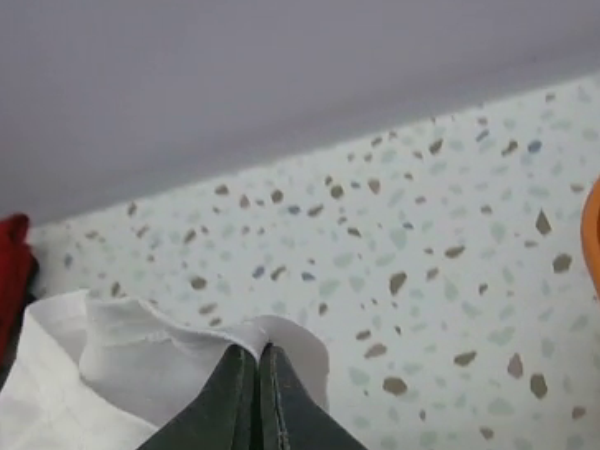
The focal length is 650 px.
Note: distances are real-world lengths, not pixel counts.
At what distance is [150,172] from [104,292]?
16.6cm

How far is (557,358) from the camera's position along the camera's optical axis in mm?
507

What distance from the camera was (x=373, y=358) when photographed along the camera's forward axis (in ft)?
1.852

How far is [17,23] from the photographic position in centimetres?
64.4

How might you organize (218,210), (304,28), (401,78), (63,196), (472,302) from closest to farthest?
(472,302) → (304,28) → (401,78) → (218,210) → (63,196)

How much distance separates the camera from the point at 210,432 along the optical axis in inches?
3.49

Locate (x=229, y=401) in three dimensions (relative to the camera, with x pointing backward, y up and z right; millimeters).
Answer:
(-102, -28, -11)

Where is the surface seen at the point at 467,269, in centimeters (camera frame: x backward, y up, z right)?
(-58.5, -4.0, 14.8)

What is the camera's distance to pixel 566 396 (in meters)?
0.488

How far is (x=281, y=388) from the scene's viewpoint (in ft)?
0.360

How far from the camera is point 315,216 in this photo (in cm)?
68.9

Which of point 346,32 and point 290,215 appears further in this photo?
point 290,215

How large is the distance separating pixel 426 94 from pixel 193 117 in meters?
0.257

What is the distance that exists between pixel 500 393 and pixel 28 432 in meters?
0.391

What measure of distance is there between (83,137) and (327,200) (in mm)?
305

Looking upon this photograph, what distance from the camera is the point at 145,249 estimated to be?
757 millimetres

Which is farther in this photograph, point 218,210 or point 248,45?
point 218,210

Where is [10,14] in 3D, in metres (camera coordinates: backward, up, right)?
(-0.636, 0.206, -0.283)

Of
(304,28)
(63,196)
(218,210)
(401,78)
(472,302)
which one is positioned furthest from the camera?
(63,196)

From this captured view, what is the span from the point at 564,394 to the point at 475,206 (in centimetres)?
20.0

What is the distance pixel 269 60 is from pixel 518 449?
0.438 m

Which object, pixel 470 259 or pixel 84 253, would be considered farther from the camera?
pixel 84 253

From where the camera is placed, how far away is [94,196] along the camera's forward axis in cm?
84.2
